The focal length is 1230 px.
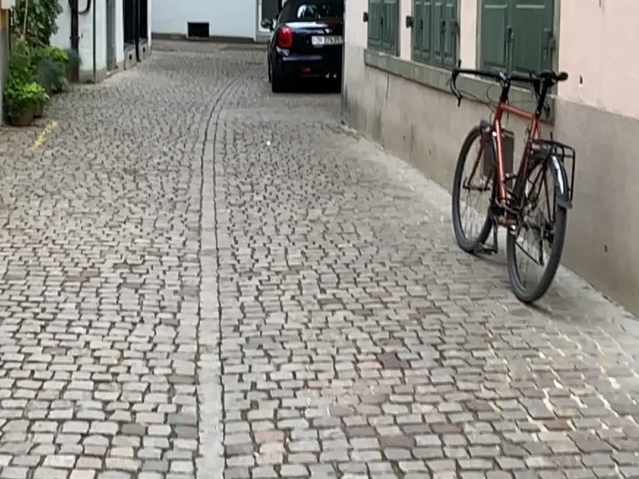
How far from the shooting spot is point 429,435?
4.19 m

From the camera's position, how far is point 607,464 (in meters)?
3.92

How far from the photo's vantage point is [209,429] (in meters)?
4.22

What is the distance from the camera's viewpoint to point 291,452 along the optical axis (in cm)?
404
